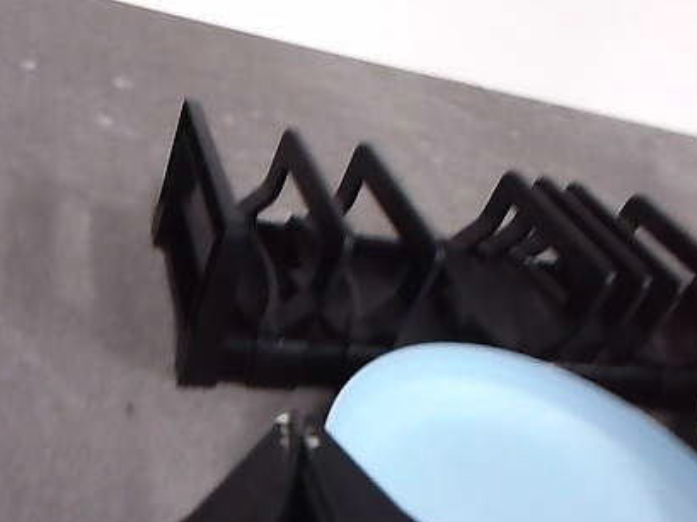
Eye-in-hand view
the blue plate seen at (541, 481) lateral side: right
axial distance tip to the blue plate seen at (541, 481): 186 mm
